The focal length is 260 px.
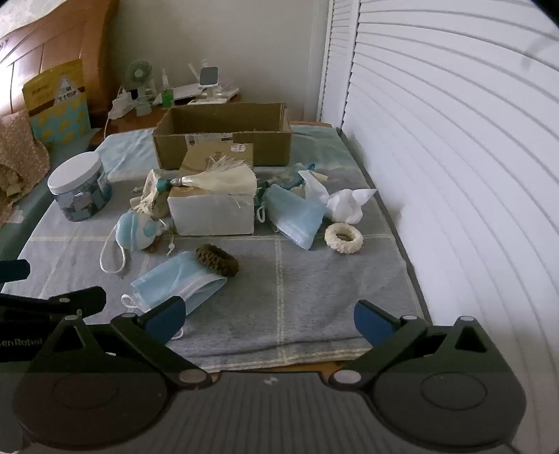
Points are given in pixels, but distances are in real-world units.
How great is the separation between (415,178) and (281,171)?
210 mm

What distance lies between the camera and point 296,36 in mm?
830

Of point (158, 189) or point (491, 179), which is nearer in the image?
point (491, 179)

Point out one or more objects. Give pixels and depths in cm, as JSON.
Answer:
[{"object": "doors", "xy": [455, 139], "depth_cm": 21.0}]

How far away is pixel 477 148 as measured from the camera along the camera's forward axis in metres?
0.179

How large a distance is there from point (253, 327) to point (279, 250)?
0.099 m

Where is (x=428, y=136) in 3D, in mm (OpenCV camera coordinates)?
(174, -108, 259)

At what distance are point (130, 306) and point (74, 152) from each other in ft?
2.470

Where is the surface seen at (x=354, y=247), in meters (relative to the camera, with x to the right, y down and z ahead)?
(0.085, 0.023, 0.289)

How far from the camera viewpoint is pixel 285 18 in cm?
77.7

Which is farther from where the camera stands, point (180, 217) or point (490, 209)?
point (180, 217)

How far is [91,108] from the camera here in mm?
742

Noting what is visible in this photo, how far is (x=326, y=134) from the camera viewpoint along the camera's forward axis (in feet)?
1.772

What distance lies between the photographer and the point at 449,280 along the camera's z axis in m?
0.221

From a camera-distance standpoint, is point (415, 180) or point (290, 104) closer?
point (415, 180)

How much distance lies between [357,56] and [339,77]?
277 millimetres

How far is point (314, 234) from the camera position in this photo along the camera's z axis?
29.6cm

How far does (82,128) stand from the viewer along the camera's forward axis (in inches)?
28.76
